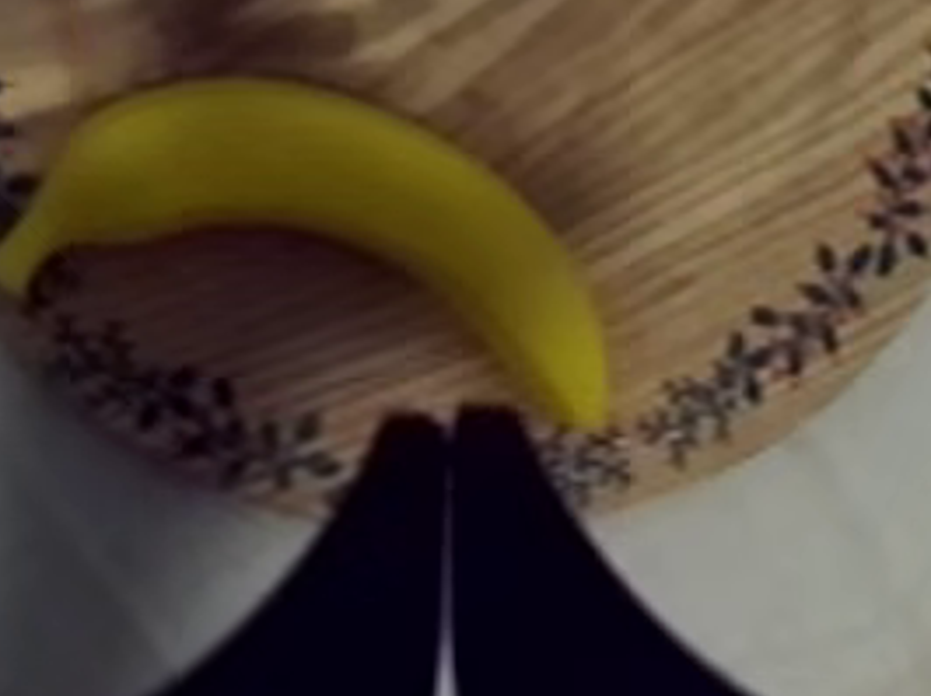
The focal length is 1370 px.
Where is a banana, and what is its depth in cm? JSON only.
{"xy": [229, 152], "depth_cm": 29.2}
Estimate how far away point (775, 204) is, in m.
0.34
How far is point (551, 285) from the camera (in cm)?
30.5
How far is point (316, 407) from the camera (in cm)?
31.9
